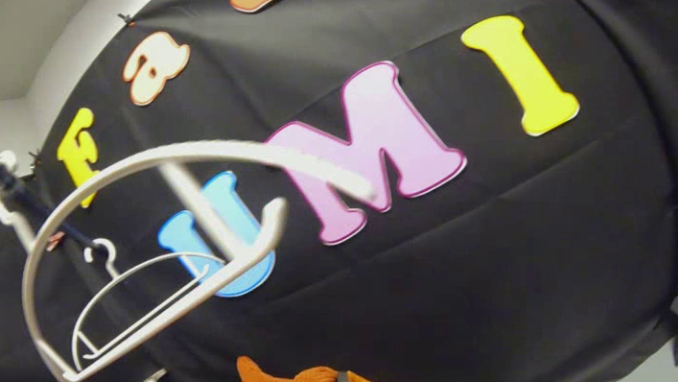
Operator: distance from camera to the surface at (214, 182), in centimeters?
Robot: 68.3cm.
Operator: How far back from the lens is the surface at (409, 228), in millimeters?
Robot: 617mm.
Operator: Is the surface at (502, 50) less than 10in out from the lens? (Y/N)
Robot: N.
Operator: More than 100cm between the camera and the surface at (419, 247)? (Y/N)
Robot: N.
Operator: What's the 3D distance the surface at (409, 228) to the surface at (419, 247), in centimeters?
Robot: 5.0cm.
